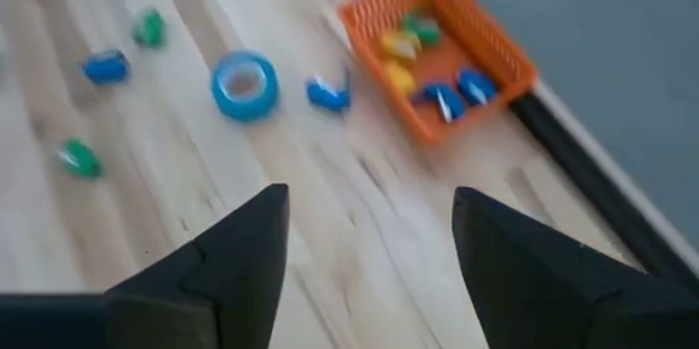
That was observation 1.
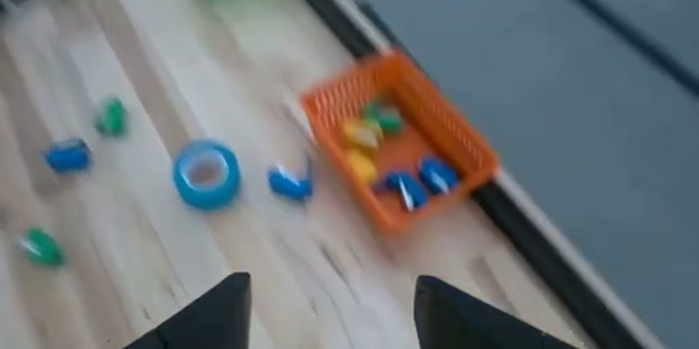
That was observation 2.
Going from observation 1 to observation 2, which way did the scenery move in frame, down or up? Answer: down
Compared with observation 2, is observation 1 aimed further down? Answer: yes
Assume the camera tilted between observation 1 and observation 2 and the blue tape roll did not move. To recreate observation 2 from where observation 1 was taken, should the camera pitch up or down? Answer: up
